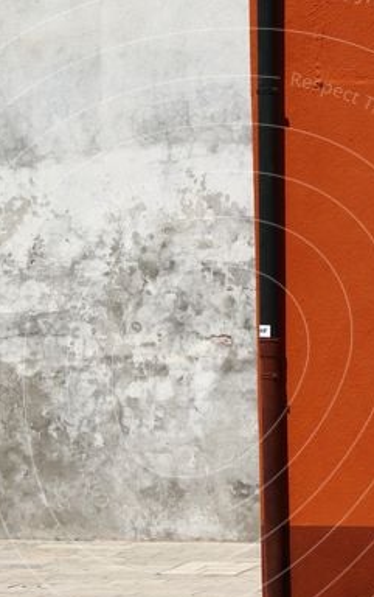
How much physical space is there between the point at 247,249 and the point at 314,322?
771 centimetres

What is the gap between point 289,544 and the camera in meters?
7.38

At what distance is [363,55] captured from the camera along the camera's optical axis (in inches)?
290

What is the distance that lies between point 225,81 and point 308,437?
8173mm

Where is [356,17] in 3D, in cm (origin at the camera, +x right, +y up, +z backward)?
(68, 112, -737)

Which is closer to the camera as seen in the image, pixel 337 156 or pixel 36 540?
pixel 337 156

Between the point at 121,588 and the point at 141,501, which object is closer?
the point at 121,588

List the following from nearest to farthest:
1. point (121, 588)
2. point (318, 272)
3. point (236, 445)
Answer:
1. point (318, 272)
2. point (121, 588)
3. point (236, 445)

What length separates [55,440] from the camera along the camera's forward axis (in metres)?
15.5

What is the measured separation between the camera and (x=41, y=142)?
620 inches

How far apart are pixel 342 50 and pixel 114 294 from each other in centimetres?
817

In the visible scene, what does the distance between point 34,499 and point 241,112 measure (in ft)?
12.2

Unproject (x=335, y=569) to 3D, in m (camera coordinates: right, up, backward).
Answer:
(0.60, -1.09, -7.26)

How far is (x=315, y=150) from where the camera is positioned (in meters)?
7.41

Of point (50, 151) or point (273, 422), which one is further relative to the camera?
point (50, 151)

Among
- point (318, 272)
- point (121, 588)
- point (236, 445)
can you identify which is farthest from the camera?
point (236, 445)

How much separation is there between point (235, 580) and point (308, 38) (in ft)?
20.4

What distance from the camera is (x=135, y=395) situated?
15.3 metres

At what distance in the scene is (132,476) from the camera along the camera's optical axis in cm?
1530

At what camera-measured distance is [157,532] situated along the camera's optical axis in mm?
15203

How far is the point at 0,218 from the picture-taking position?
15866mm

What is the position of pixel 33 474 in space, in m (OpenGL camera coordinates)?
(-1.32, -1.51, -15.60)

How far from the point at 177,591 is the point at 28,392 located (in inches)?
147
